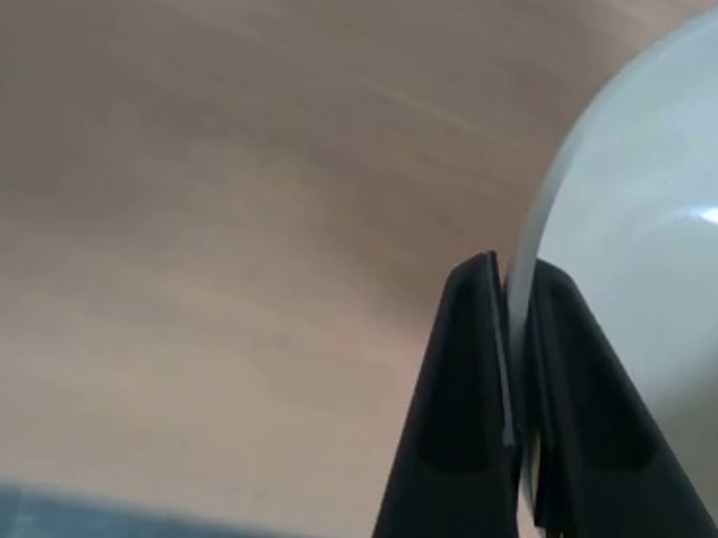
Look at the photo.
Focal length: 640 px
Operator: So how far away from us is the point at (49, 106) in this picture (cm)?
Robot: 20.8 cm
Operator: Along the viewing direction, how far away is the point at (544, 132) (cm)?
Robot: 23.1 cm
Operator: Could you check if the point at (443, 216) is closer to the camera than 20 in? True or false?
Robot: True
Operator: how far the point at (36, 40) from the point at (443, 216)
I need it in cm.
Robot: 13.3 cm
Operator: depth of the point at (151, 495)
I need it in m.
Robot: 0.199 m
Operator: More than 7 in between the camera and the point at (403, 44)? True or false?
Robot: True
